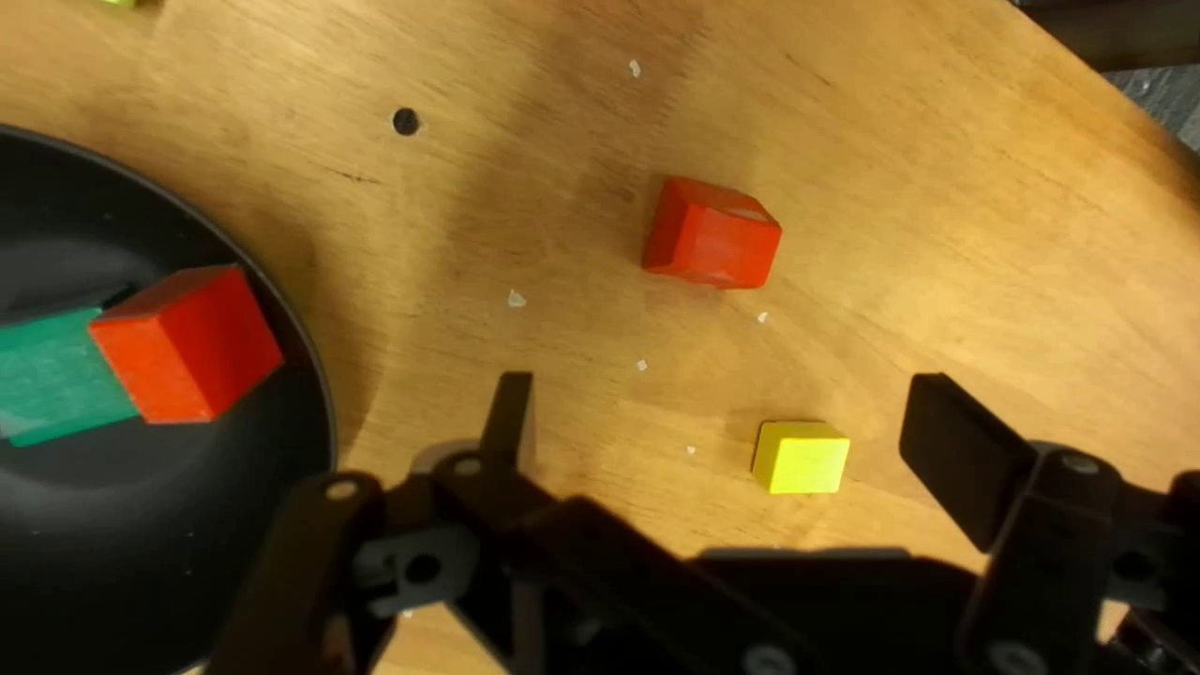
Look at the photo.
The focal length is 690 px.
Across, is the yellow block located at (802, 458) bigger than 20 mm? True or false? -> true
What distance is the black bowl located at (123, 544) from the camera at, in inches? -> That's 9.7 in.
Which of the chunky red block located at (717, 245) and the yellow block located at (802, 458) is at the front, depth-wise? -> The chunky red block is nearer the lens.
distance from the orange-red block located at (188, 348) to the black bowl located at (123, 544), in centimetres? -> It's about 9.4 cm.
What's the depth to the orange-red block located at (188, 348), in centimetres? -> It's 20.5 cm away.
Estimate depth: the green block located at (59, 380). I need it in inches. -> It's about 8.3 in away.
